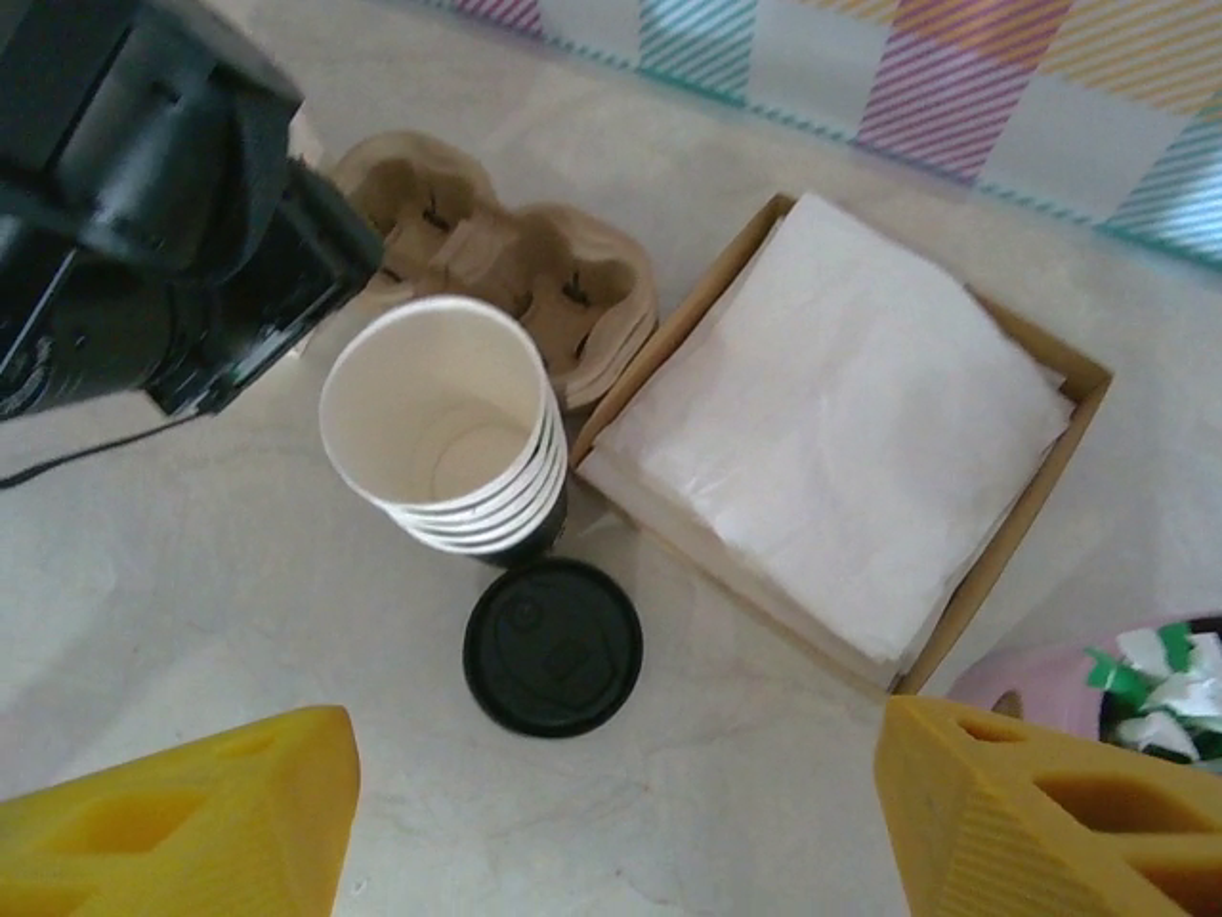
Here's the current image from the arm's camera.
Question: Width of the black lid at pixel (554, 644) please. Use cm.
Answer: 8.6 cm

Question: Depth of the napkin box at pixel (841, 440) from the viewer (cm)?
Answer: 39.9 cm

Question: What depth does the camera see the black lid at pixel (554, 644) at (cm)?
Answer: 35.9 cm

